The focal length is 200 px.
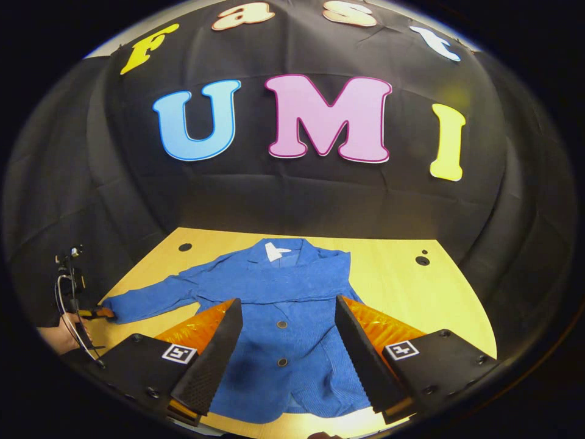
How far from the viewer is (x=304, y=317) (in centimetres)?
36.3

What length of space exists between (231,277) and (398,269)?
0.495 meters

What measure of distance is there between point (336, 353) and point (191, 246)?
23.97 inches

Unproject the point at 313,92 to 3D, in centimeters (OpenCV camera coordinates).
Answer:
(6.1, -39.4, 42.5)

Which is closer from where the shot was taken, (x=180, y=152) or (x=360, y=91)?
(x=360, y=91)

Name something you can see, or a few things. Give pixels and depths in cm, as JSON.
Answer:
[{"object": "jacket", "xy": [284, 317], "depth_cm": 36.3}, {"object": "wooden table", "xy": [431, 292], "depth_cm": 39.8}]

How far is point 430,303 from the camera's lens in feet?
1.194

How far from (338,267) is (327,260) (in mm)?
45

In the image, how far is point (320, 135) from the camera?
50.0cm

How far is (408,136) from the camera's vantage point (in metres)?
0.453

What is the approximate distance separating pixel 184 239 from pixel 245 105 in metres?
0.587

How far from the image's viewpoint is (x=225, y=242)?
67.4 cm

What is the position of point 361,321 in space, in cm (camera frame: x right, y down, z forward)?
(4.4, 7.2, 10.2)

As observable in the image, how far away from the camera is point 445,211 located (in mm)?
582

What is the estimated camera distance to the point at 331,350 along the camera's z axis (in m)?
0.275

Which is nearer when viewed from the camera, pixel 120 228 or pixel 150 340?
pixel 150 340

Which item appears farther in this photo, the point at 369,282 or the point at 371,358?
the point at 369,282

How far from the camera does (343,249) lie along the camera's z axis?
25.04 inches
